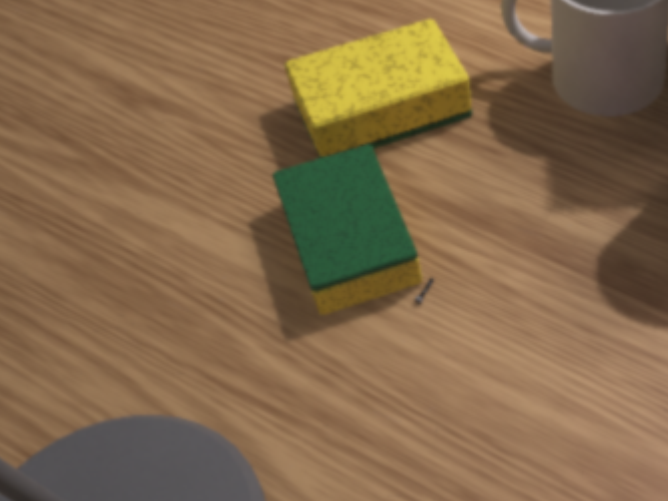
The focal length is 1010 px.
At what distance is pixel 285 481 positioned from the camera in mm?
551

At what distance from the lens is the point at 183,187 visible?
2.327 feet

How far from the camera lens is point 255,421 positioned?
580mm

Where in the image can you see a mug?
(600, 43)

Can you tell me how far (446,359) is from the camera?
58.1cm

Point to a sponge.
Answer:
(380,89)

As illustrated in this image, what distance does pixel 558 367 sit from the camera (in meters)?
0.562

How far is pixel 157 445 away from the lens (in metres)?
0.561

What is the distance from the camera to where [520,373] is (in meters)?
0.565
